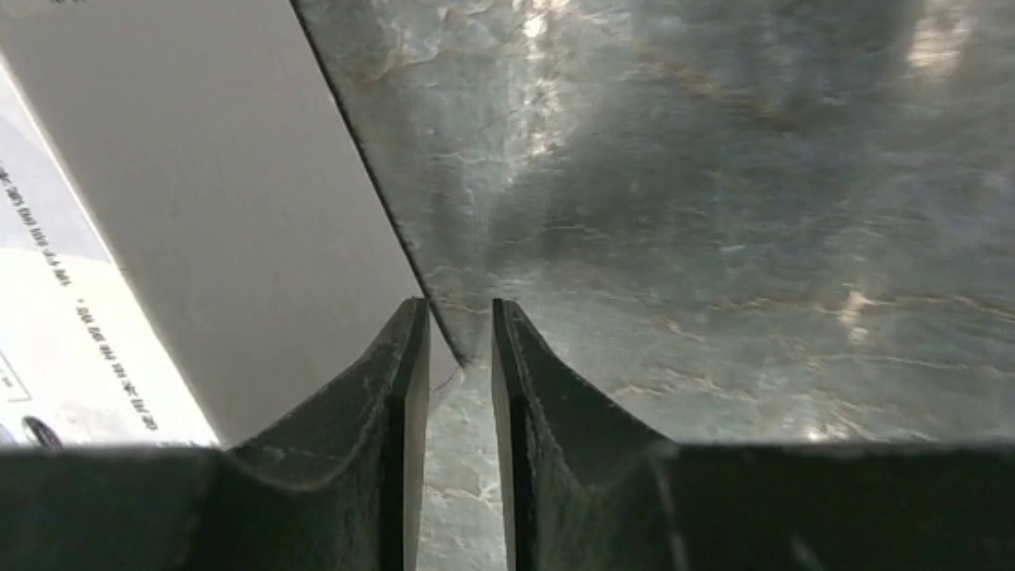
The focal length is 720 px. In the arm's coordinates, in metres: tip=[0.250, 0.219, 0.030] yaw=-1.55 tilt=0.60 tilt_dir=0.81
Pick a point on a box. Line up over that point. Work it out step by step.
Box: at (144, 249)
Spot straight below the gripper: (498, 272)
Gap right in the picture ≈ -0.047 m
Gap up in the picture ≈ 0.022 m
Picture right, in the arm's axes = (cos(yaw), sin(yaw)) = (cos(-1.55), sin(-1.55)) = (0.021, -1.000)
Picture up, in the arm's axes = (-sin(yaw), cos(yaw)) = (1.000, 0.021)
Move = gap right × picture right + gap up × picture up = -0.047 × (0.021, -1.000) + 0.022 × (1.000, 0.021) = (0.021, 0.047) m
Goal = tip + move = (0.250, 0.219) + (0.021, 0.047) = (0.271, 0.266) m
Distance to move = √(0.021² + 0.047²) = 0.051 m
Already lined up (within 0.02 m)? 0.051 ≥ 0.02, so no
